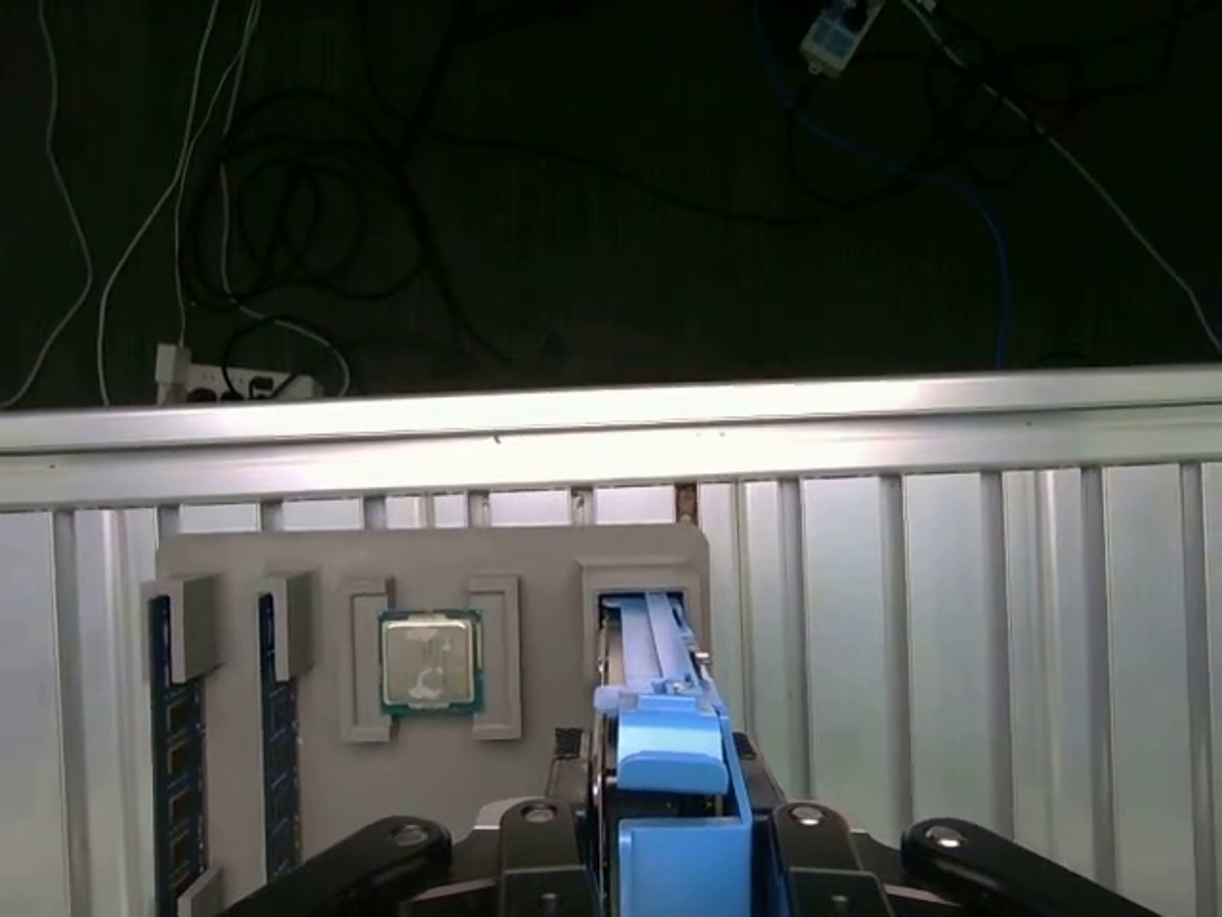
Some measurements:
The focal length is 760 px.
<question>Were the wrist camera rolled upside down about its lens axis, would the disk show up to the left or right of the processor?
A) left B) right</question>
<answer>A)</answer>
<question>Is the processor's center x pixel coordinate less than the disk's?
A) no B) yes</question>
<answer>B)</answer>
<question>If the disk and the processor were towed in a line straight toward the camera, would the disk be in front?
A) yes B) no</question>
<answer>A)</answer>
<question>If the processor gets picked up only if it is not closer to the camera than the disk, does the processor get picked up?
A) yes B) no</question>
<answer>A)</answer>
